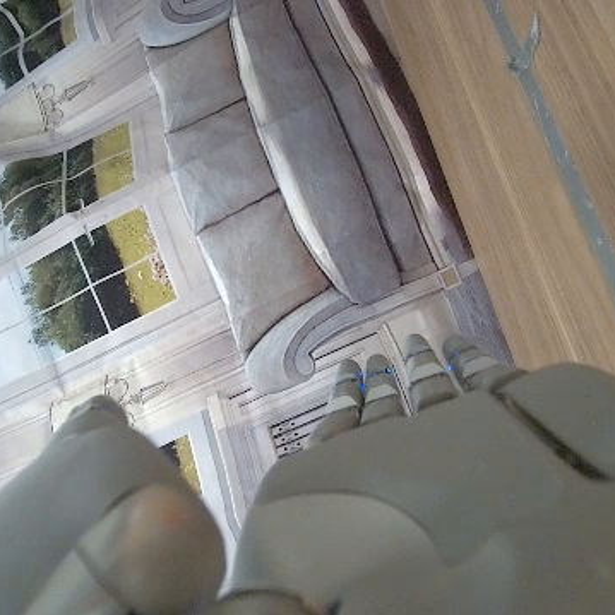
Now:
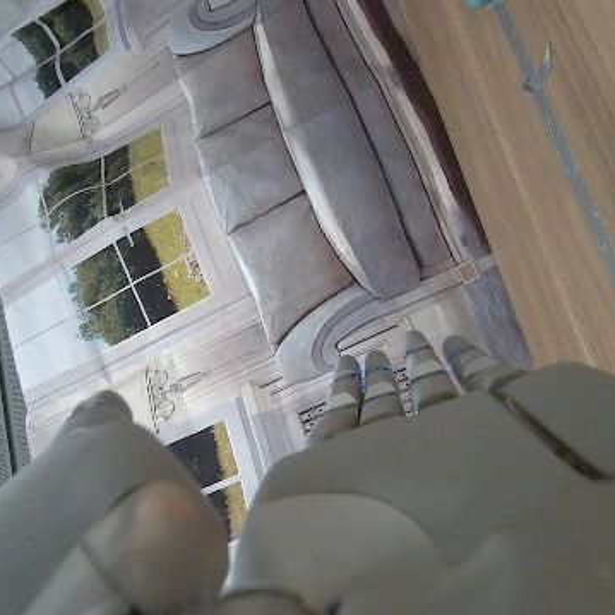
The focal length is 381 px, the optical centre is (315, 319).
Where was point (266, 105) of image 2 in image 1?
[240, 100]
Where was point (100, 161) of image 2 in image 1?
[62, 155]
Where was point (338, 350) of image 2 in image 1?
[312, 359]
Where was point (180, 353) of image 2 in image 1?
[142, 361]
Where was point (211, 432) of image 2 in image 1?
[173, 448]
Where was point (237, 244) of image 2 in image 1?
[206, 244]
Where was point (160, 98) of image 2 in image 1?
[129, 91]
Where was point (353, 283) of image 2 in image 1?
[329, 287]
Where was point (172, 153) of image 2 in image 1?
[139, 147]
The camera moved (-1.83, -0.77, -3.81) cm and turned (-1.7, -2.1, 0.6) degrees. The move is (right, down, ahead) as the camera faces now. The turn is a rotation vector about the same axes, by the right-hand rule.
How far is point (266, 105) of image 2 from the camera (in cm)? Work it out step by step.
Same point in image 1: (240, 100)
Lens distortion: small, but non-square pixels can throw off triangulation
Depth ≈ 64.0 cm
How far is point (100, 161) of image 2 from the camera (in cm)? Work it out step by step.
Same point in image 1: (62, 155)
Lens distortion: small, but non-square pixels can throw off triangulation
Depth ≈ 69.9 cm
